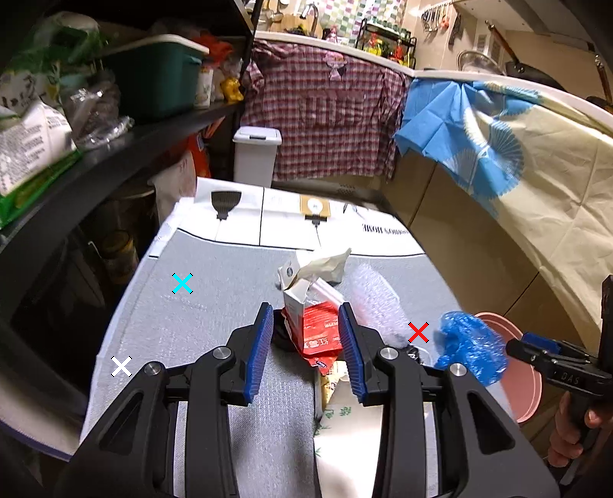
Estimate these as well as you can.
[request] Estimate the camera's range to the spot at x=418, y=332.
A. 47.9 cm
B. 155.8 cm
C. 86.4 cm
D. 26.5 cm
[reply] D
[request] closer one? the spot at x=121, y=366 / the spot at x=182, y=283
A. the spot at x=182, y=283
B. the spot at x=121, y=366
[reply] B
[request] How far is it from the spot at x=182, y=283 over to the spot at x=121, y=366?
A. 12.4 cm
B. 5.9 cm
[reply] A
